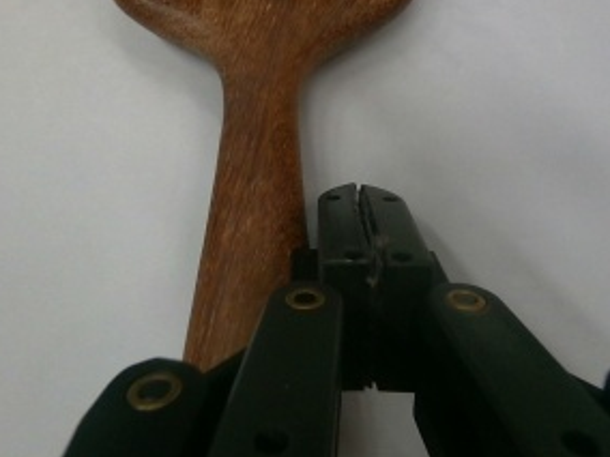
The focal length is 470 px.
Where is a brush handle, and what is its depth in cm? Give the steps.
Location: (256, 224)
Endpoints: (212, 213), (303, 225)
Size in the image = sqrt((303 - 212)^2 + (225 - 213)^2) = 92 px
True size ≈ 1.7 cm
Distance = focal length * true size / size in the image = 470 * 1.7 / 92 = 8.7 cm
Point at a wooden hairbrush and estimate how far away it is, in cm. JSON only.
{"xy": [263, 5], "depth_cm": 10.0}
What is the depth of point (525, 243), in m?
0.112
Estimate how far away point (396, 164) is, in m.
0.117
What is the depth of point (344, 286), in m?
0.074
